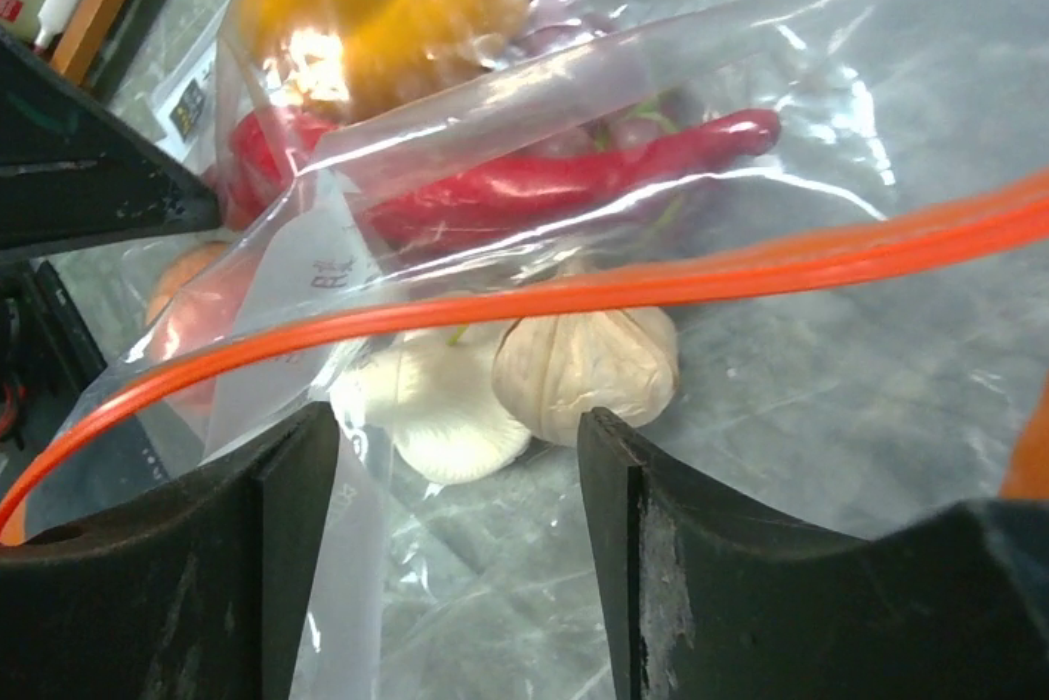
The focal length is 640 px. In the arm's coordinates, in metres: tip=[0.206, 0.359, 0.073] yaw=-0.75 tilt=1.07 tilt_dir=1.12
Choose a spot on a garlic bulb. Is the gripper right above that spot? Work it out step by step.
Garlic bulb: pixel (586, 367)
Where the gripper would land: (525, 423)
Offset right in the picture ≈ 0.019 m
Offset up in the picture ≈ 0.015 m
Picture right, in the arm's axes = (cos(yaw), sin(yaw)) = (cos(-0.75), sin(-0.75)) = (0.732, -0.682)
Picture up, in the arm's axes = (-sin(yaw), cos(yaw)) = (0.682, 0.732)
Move = offset right × picture right + offset up × picture up = 0.019 × (0.732, -0.682) + 0.015 × (0.682, 0.732) = (0.024, -0.002) m
New position = tip + move = (0.206, 0.359) + (0.024, -0.002) = (0.230, 0.357) m
Length of the move = √(0.024² + (-0.002)²) = 0.024 m
Lined up (within 0.02 m)? 0.024 ≥ 0.02, so no
